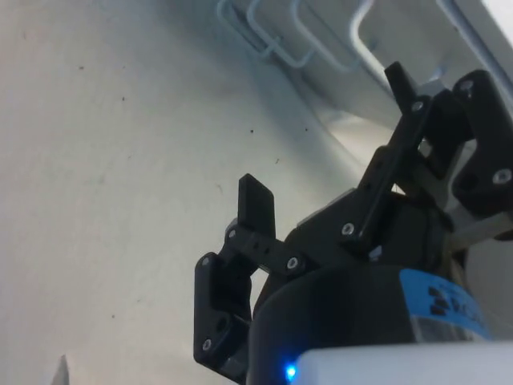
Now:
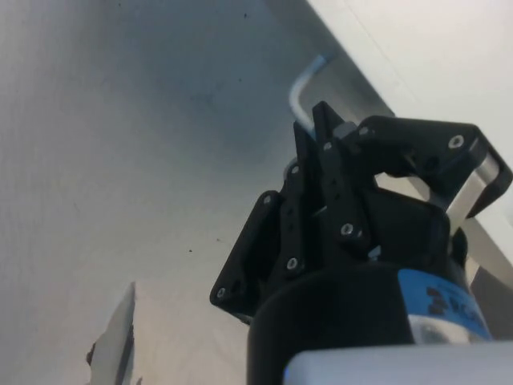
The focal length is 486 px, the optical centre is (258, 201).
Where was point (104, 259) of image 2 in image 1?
[30, 341]
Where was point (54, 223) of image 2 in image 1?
out of view
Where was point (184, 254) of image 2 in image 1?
[108, 320]
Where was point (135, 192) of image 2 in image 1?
[47, 277]
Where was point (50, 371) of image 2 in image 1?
out of view
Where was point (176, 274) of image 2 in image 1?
[104, 339]
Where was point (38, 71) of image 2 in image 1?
out of view
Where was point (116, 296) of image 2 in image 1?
[50, 370]
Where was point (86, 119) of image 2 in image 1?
out of view
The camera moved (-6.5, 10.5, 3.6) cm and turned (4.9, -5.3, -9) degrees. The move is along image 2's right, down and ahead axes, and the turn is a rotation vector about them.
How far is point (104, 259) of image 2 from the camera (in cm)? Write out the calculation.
Match in image 1: (30, 341)
Lens distortion: small
With the camera's turn undone = (30, 341) rotated by (-4.9, 5.3, 9) degrees = (56, 347)
Disparity in y = 347 - 259 = 88 px
Pixels from centre = 347 - 201 = 146 px
Depth = (focal length * move down - pixels from centre * move ahead) / disparity = (486 * 10.5 - 146 * 3.6) / 88 = (5103 - 525.6) / 88 = 4577.4 / 88 = 52.0 cm
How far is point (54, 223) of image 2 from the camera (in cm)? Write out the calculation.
Match in image 1: out of view, so can't triangulate
Depth by eye ~ 49.7 cm
